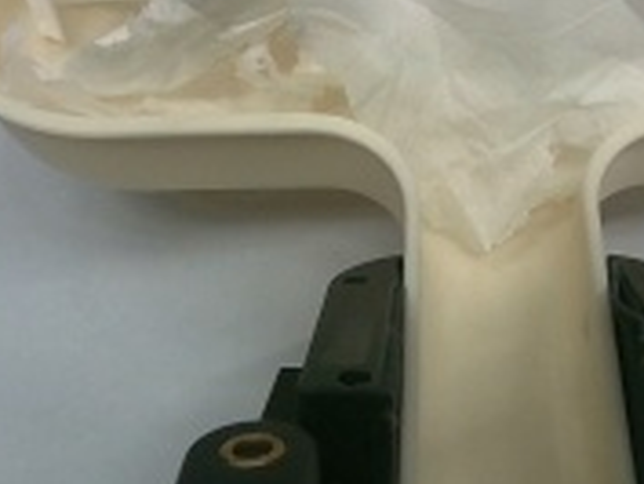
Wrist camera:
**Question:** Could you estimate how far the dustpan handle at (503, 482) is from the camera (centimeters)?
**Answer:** That's 9.1 centimeters.

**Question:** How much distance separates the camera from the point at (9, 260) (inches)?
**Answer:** Roughly 6.6 inches from the viewpoint.

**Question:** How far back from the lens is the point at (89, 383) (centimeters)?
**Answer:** The point at (89, 383) sits about 14.9 centimeters away.

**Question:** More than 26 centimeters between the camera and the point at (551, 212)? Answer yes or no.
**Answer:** no

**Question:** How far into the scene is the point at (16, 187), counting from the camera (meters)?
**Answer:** Close to 0.178 meters.

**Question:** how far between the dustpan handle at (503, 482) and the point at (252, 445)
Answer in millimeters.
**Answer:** Estimated: 35 millimeters.

